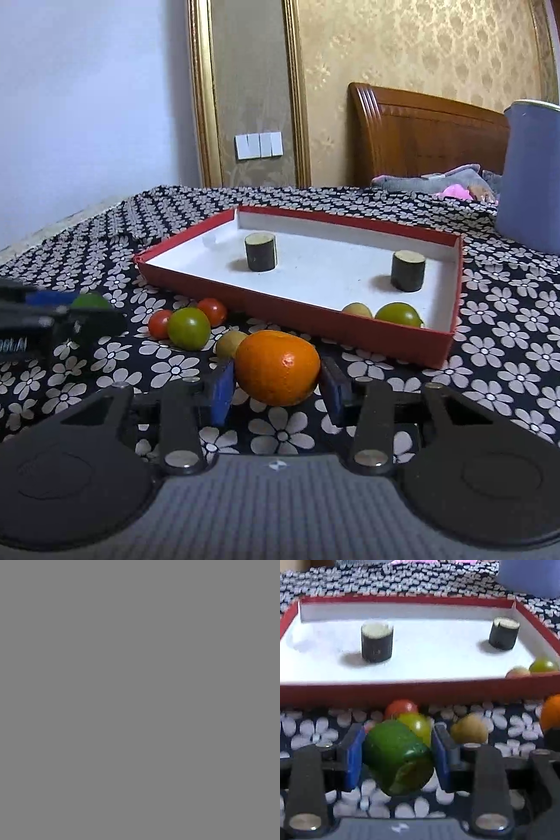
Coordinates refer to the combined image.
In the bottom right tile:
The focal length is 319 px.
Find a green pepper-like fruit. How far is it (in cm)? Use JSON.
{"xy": [394, 757], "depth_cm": 11.8}
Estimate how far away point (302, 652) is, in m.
0.351
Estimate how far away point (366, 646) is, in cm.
33.3
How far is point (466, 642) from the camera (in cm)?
38.8
